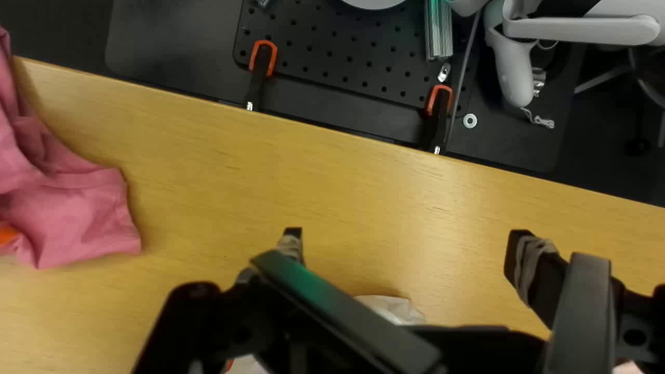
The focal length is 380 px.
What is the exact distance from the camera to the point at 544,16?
42.1 cm

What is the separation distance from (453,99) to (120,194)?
1.306ft

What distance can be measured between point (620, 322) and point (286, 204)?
0.927ft

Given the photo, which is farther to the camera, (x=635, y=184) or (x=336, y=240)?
(x=635, y=184)

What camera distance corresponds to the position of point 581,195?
0.38 metres

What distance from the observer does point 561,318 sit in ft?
0.30

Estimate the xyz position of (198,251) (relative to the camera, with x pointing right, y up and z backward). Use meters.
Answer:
(-0.123, -0.056, -0.345)

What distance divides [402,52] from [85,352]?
1.534ft

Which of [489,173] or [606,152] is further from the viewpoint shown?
[606,152]

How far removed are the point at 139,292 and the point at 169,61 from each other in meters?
0.28

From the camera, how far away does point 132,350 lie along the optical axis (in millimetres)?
347

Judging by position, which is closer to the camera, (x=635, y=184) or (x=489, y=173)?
(x=489, y=173)

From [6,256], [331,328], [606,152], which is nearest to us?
[331,328]

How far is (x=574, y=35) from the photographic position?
40.8cm

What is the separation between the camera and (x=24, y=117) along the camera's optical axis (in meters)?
0.30

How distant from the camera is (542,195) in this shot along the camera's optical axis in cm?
37.6

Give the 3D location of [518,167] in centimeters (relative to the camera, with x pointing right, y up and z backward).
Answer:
(25.4, 3.0, -52.5)

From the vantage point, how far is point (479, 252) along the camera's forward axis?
373 millimetres

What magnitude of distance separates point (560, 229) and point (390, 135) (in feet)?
0.73

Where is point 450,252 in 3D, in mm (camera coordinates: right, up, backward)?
(113, -62, -370)

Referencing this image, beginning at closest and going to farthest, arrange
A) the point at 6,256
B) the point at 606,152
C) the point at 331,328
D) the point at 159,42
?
1. the point at 331,328
2. the point at 6,256
3. the point at 159,42
4. the point at 606,152

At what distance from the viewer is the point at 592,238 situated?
387 millimetres

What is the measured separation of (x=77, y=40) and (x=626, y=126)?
1.78 m
